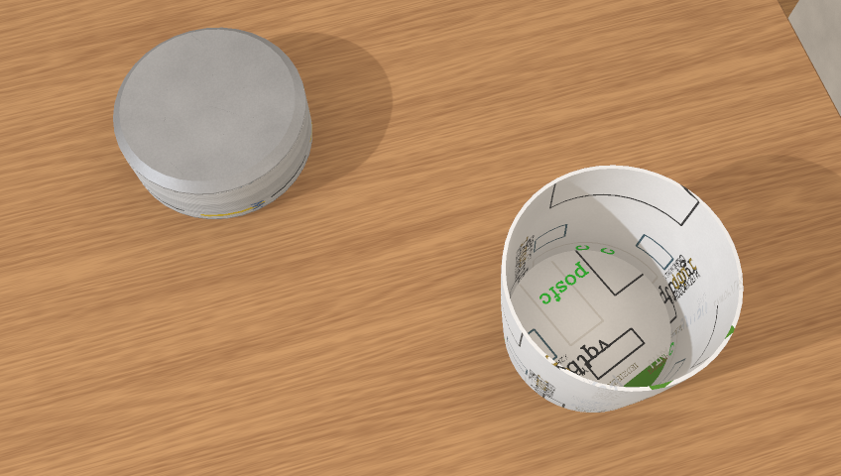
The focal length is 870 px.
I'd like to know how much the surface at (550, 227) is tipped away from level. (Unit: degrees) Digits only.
84
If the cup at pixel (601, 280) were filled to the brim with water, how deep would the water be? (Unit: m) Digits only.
0.07
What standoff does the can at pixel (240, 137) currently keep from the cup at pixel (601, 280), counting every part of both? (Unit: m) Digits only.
0.11
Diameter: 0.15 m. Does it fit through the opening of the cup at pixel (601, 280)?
no
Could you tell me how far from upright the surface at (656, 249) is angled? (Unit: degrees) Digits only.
6
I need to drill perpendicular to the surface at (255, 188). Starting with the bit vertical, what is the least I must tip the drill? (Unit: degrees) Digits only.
90
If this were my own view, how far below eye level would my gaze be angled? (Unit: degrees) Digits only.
68
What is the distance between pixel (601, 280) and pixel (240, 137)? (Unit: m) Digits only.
0.17
